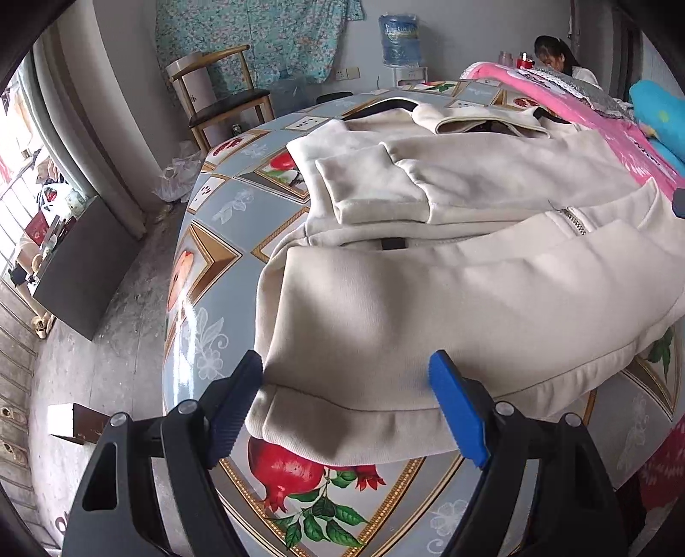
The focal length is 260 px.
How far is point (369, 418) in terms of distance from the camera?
113 mm

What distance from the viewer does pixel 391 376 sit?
12.3 cm

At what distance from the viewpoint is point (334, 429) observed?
11.0 cm

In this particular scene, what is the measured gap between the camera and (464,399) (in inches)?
3.07

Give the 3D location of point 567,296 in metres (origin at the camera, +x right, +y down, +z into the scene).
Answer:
(0.143, 0.005, 0.121)

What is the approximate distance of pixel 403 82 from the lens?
131.4cm

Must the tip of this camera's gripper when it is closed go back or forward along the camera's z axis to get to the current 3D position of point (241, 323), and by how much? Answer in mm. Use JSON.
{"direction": "forward", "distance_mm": 43}

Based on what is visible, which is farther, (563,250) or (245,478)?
(563,250)

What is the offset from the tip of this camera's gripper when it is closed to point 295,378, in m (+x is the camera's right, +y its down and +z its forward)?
(-0.023, 0.010, -0.008)

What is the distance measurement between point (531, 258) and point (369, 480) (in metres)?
0.171

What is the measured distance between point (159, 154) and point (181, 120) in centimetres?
38.2

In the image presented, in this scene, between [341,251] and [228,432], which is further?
[341,251]

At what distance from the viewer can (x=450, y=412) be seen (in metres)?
0.086

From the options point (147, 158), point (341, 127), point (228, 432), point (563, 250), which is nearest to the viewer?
point (228, 432)

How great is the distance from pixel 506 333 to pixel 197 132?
1313 millimetres

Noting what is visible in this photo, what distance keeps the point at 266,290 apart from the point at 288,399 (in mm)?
79

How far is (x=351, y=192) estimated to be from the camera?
8.13 inches

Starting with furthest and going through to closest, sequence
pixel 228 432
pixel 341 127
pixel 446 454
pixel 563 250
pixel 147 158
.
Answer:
pixel 147 158 → pixel 341 127 → pixel 563 250 → pixel 446 454 → pixel 228 432

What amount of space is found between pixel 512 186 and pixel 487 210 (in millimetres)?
73

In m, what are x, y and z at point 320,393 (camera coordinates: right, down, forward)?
(-0.011, 0.051, 0.120)

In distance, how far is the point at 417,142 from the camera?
23.9cm

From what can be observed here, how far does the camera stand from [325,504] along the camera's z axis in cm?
10.2

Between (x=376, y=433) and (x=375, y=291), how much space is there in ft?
0.246

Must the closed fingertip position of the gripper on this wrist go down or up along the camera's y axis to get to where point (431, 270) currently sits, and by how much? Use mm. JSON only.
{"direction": "up", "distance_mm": 46}

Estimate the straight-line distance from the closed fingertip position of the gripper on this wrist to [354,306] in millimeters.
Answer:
28

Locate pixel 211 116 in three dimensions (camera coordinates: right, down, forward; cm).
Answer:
(-59.1, -77.6, 89.2)

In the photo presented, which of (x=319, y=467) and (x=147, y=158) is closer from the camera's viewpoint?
(x=319, y=467)
